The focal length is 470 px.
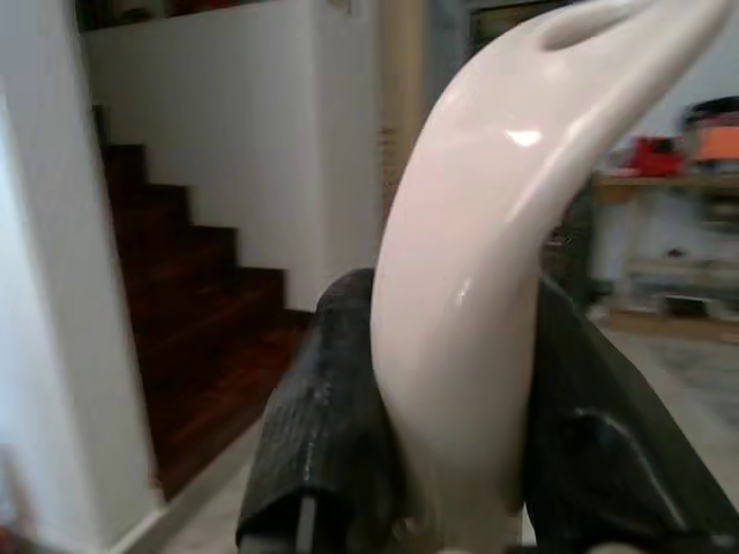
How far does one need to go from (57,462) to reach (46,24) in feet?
2.691

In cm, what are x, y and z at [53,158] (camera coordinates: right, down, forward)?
(-56.1, -19.8, 81.8)

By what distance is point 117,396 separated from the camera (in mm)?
949

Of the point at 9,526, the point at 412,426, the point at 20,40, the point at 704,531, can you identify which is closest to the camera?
the point at 412,426

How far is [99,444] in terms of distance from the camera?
36.09 inches

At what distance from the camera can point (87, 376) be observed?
88.5 cm

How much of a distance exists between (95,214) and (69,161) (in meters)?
0.102

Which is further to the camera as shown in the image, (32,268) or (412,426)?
(32,268)

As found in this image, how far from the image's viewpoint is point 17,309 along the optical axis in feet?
2.776

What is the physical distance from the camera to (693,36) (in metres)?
0.077

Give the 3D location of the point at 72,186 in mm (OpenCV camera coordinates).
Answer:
(-545, -153, 844)

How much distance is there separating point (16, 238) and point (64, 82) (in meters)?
0.290

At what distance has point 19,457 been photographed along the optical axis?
976 mm

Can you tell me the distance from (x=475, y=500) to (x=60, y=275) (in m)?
0.958

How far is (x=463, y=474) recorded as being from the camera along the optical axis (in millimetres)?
64

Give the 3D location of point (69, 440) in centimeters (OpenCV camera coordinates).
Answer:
(-57.3, 32.3, 88.1)

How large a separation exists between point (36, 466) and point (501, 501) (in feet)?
3.929

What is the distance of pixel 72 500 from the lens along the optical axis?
935 millimetres

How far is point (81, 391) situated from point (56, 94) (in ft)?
1.786

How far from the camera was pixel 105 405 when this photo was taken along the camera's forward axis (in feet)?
3.034

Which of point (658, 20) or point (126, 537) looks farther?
point (126, 537)

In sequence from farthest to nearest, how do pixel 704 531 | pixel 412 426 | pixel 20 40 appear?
pixel 20 40 > pixel 704 531 > pixel 412 426

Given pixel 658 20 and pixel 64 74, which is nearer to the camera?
pixel 658 20
